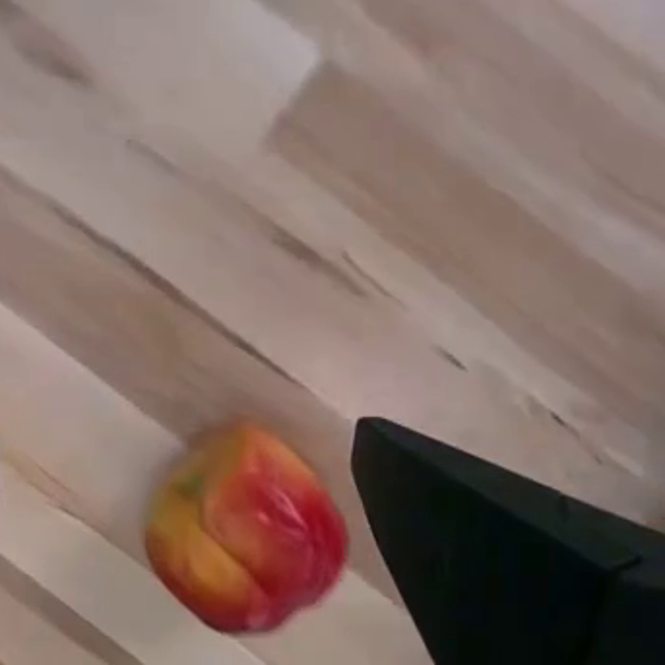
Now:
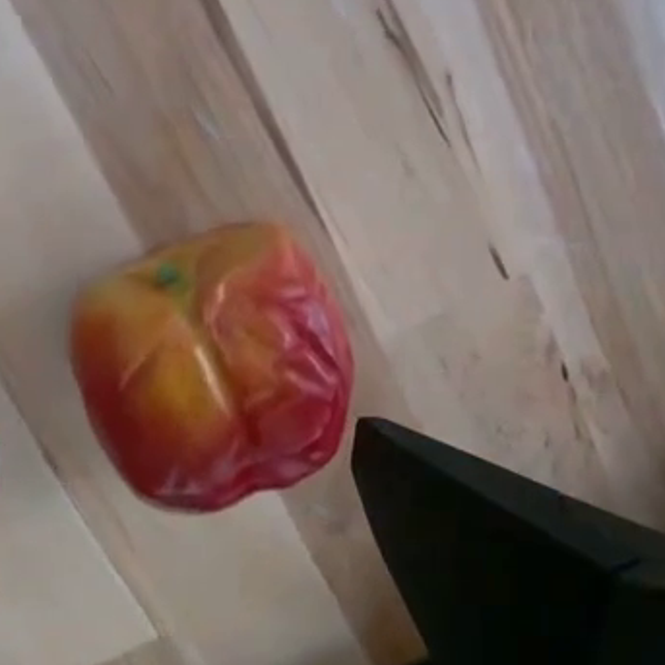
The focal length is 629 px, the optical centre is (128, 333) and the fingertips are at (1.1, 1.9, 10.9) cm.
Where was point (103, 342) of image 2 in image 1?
[159, 551]
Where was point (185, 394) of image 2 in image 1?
[212, 574]
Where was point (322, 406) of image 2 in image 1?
[303, 555]
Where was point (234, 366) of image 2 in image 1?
[232, 549]
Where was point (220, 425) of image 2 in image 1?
[241, 587]
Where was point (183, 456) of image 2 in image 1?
[230, 611]
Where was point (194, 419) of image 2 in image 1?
[224, 587]
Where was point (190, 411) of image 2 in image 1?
[220, 583]
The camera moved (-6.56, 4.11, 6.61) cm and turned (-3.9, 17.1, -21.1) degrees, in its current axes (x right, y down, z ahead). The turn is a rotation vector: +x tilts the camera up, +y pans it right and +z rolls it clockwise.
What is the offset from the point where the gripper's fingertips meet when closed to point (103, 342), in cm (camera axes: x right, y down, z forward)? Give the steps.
In image 1: (159, 551)
Lens distortion: small
With the camera's turn undone = (159, 551) rotated by (3.9, -17.1, 21.1) degrees = (-103, 475)
Shift in x = -103 − 103 = -206 px
Pixels from centre = -103 − 128 = -231 px
Depth = (focal length × move right − pixels from centre × move ahead) / shift = (629 × (-6.56) − (-231) × 6.61) / (-206) = (-4126.24 − (-1526.91)) / (-206) = -2599.33 / (-206) = 12.6 cm
Right of the camera = (x − centre x) × depth / focal length = (103 − 128) × 12.6 / 629 = -0.5 cm
Down from the camera = (y − centre y) × depth / focal length = (342 − 333) × 12.6 / 629 = 0.2 cm
Offset = (right, down, depth) − fingertips = (-0.5, 0.2, 12.6) − (1.1, 1.9, 10.9) = (-1.6, -1.7, 1.7) cm
Between the fingers? no
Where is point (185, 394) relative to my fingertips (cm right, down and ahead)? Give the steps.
In image 1: (212, 574)
Lens distortion: small
With the camera's turn undone = (212, 574) rotated by (3.9, -17.1, 21.1) degrees = (-58, 512)
Shift in x = -58 − 185 = -243 px
Pixels from centre = -58 − 128 = -186 px
Depth = (focal length × move right − pixels from centre × move ahead) / shift = (629 × (-6.56) − (-186) × 6.61) / (-243) = (-4126.24 − (-1229.46)) / (-243) = -2896.78 / (-243) = 11.9 cm
Right of the camera = (x − centre x) × depth / focal length = (185 − 128) × 11.9 / 629 = 1.1 cm
Down from the camera = (y − centre y) × depth / focal length = (394 − 333) × 11.9 / 629 = 1.2 cm
Offset = (right, down, depth) − fingertips = (1.1, 1.2, 11.9) − (1.1, 1.9, 10.9) = (0.0, -0.7, 1.0) cm
Between the fingers? maybe
